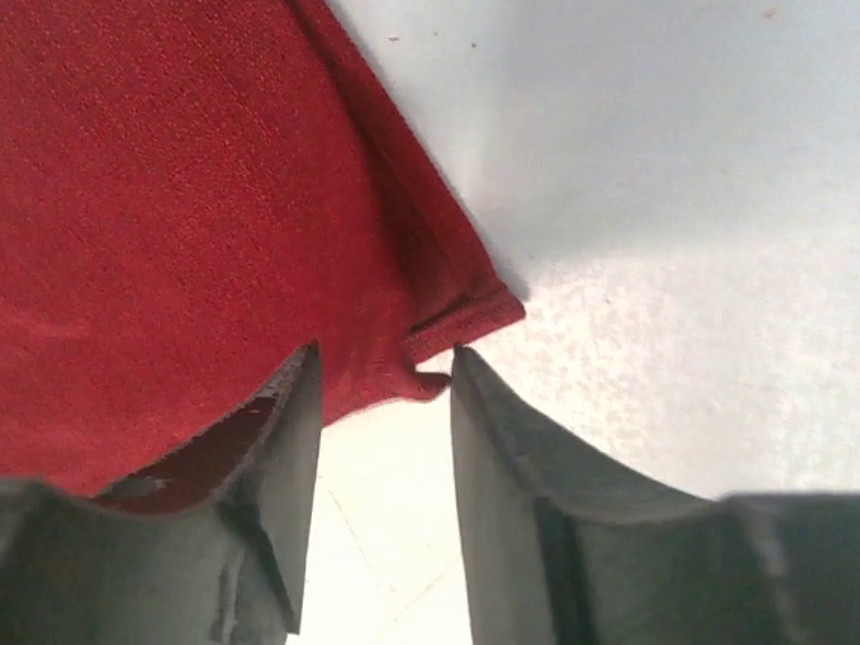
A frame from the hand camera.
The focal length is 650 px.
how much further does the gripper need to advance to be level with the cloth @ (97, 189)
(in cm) approximately 5.1 cm
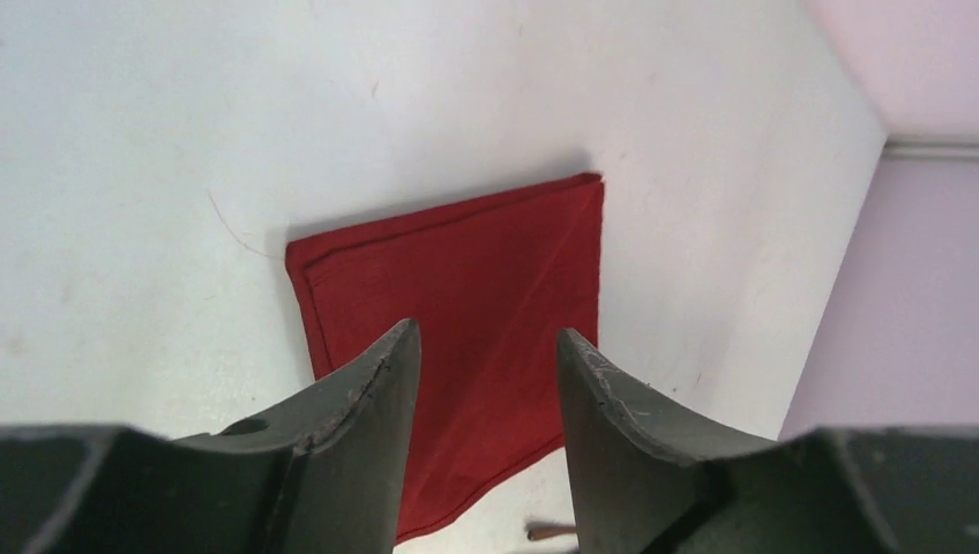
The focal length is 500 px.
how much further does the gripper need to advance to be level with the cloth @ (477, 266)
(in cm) approximately 15.1 cm
